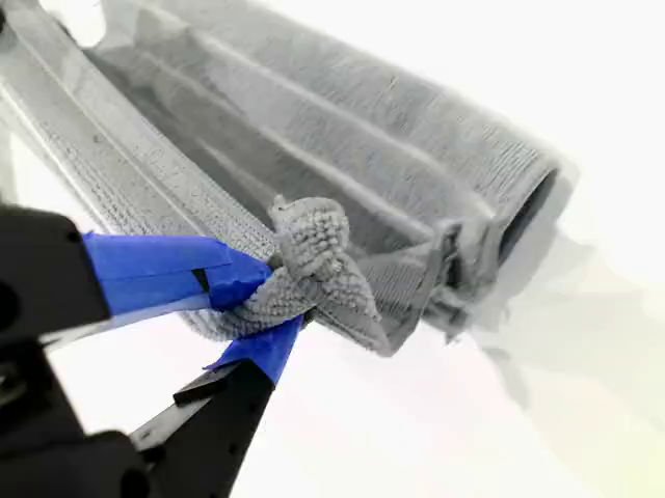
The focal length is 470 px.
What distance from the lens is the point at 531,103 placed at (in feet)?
0.527

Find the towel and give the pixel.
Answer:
(343, 126)

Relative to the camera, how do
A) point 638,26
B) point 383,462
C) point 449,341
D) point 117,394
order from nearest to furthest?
point 638,26 < point 449,341 < point 383,462 < point 117,394

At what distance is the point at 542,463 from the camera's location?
18.6 centimetres

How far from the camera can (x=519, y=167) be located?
16.1cm

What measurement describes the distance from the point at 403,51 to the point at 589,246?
0.100 meters

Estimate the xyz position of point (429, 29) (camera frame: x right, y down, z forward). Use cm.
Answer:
(3.5, -8.2, 17.7)

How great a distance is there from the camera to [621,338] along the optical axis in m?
0.159

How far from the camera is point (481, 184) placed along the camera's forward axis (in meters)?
0.168

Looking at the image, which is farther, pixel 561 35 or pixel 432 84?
pixel 432 84

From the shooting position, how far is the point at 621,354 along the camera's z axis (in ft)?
0.524

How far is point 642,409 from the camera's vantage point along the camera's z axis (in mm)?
159

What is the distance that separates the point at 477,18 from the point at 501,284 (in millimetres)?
97

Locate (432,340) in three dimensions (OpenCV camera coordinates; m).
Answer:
(0.042, 0.041, 0.206)

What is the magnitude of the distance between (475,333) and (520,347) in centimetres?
1.8

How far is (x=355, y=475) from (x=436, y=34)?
0.721 feet

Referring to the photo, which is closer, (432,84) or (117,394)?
(432,84)

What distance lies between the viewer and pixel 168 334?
14.23 inches
